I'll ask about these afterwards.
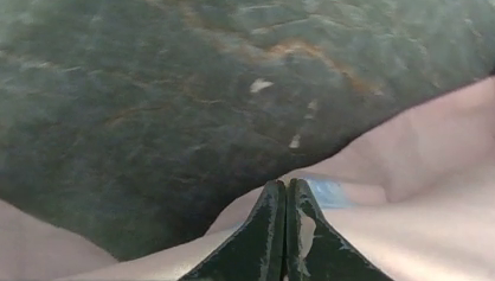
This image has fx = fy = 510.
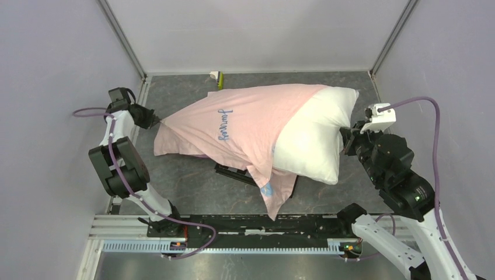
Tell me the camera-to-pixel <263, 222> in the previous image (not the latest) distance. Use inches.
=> 4.2 in
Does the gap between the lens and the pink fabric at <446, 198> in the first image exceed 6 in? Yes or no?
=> yes
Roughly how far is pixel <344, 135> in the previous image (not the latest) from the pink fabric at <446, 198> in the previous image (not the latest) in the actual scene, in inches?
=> 2.8 in
